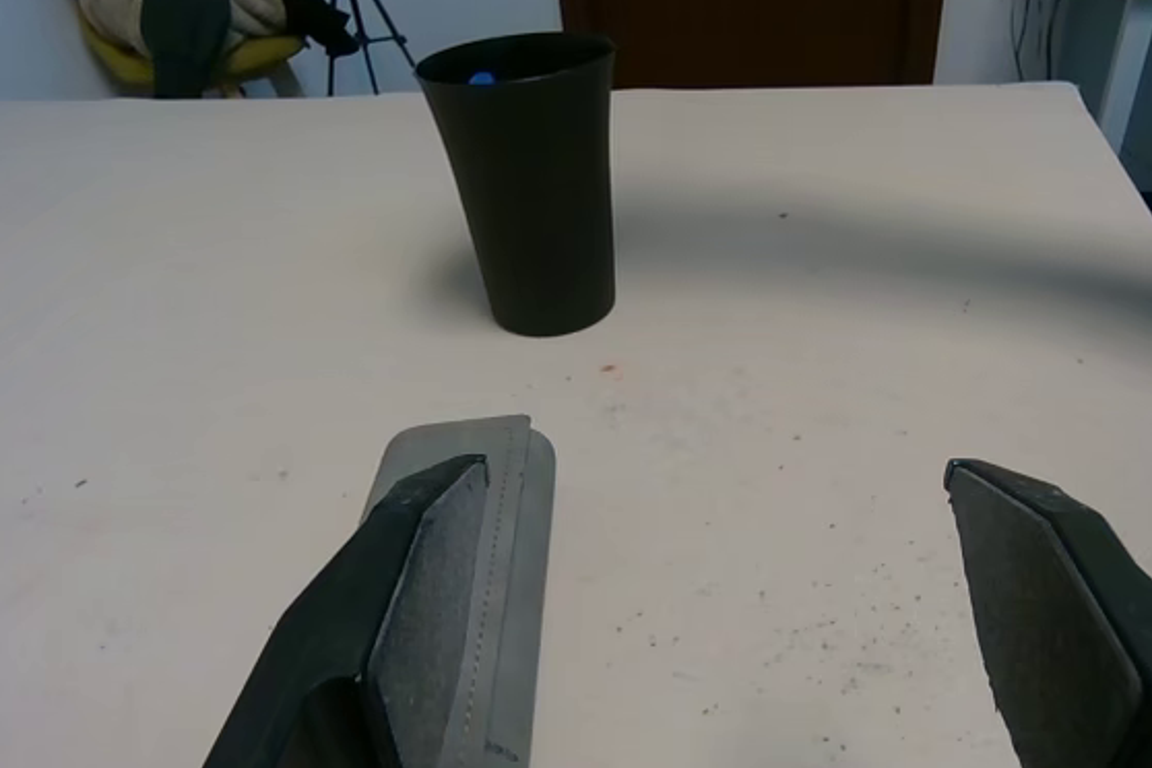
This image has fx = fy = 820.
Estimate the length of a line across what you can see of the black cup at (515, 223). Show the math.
True size ≈ 13.2 cm
Endpoints: (514, 36), (517, 333)
Apparent size = √((517 − 514)² + (333 − 36)²) = 297 px
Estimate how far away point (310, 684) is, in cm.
7.2
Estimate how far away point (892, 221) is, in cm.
43.5
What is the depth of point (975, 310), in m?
0.354
